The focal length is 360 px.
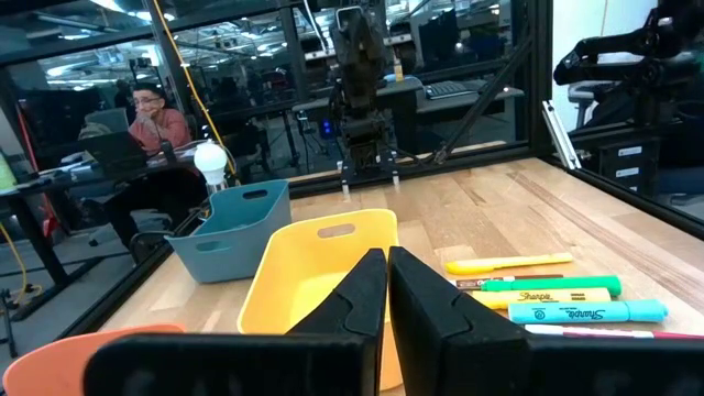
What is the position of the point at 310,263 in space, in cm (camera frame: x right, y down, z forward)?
(-5.5, 7.7, 44.4)

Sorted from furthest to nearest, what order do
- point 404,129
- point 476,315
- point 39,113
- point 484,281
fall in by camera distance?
1. point 39,113
2. point 404,129
3. point 484,281
4. point 476,315

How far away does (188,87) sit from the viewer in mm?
3023

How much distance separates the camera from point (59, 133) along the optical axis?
3.455 meters

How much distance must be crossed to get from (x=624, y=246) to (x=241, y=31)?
359.2 cm

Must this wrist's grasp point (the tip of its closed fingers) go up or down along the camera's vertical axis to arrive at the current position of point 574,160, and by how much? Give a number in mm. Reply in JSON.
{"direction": "up", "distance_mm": 95}

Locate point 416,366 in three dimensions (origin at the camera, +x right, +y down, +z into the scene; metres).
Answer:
(0.013, 0.035, 0.075)

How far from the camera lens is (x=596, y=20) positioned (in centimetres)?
243.3

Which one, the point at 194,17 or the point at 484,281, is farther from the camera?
the point at 194,17

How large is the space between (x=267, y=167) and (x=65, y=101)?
2.024 m

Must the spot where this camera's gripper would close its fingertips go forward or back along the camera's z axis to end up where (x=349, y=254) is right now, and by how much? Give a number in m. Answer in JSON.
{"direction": "forward", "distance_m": 0.338}

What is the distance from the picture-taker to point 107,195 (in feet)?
9.417

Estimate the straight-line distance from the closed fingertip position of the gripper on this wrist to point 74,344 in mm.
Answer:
313

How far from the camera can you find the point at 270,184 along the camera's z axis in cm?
63.1

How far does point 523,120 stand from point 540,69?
0.378 ft

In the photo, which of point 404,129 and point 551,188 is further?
point 404,129

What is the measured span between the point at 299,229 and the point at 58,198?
4.088m

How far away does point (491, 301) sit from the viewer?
33.8cm

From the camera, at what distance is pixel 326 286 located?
1.415 ft

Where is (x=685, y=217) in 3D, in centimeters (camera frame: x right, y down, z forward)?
(41.2, 2.0, 43.8)

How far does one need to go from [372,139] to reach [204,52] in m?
3.239

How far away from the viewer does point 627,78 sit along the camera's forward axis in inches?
28.54

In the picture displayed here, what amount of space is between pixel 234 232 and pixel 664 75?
0.833 metres

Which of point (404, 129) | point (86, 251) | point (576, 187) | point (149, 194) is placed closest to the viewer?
point (576, 187)

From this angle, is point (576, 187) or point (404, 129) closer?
point (576, 187)

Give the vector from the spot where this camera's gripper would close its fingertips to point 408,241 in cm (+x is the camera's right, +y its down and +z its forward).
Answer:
(6.7, 3.9, 40.3)

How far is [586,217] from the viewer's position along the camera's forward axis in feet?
1.609
